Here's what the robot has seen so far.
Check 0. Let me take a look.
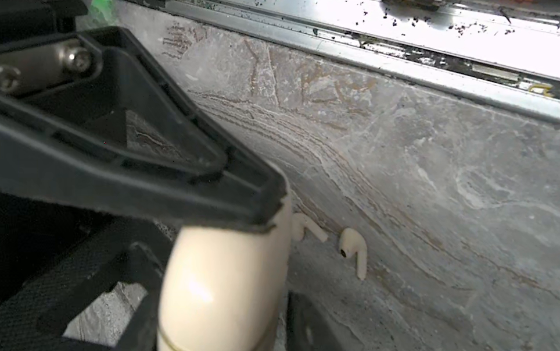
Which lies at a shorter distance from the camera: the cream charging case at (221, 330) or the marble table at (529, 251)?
The cream charging case
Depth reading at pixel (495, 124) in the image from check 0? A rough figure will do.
Around 23 cm
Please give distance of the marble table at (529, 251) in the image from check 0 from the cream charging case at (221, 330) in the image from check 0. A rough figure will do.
Around 21 cm
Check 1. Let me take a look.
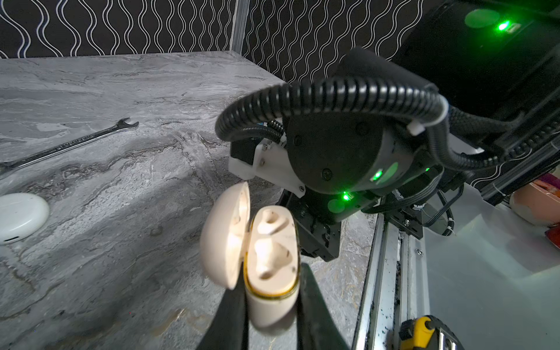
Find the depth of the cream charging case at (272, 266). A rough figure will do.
Around 8 cm
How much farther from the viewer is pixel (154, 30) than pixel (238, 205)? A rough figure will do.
Around 49 cm
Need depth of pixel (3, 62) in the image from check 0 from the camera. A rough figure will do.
Around 8 cm
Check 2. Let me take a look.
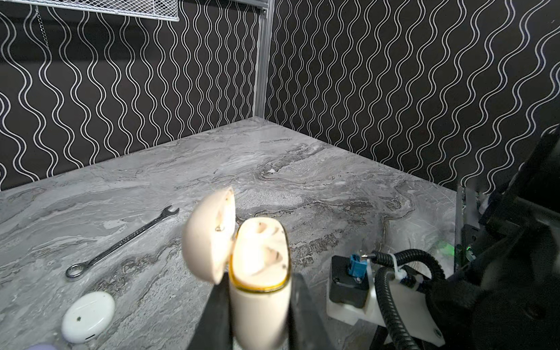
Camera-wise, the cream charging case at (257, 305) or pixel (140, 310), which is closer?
The cream charging case at (257, 305)
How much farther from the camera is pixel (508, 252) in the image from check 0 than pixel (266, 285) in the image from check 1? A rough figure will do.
17 cm
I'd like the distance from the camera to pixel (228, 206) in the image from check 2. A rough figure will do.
Around 8 cm
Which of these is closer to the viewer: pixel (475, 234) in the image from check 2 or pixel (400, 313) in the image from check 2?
Pixel (400, 313) in the image from check 2
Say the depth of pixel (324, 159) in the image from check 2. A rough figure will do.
Around 70 cm
